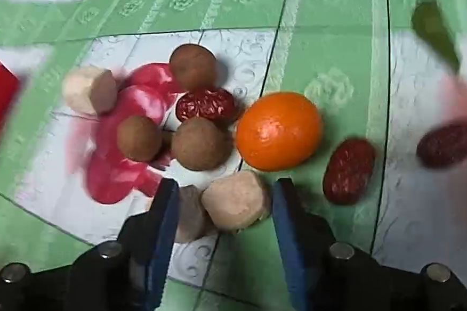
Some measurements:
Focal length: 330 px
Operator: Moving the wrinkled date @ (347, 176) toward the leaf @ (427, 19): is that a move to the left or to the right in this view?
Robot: Right.
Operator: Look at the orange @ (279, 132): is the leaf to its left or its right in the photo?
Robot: Right.
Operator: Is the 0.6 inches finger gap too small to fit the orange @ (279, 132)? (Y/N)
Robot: Y.
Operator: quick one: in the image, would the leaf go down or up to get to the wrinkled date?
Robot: Down.
